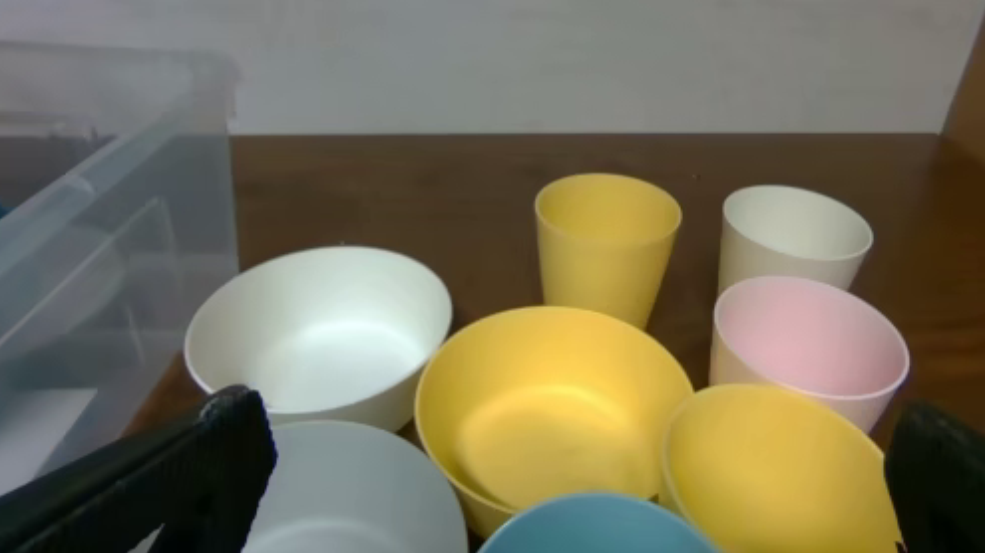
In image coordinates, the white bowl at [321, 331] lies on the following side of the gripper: left.
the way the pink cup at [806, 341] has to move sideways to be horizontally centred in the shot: left.
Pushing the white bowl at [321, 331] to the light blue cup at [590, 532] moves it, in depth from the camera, closer
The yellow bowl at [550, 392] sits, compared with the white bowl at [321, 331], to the right in the photo.
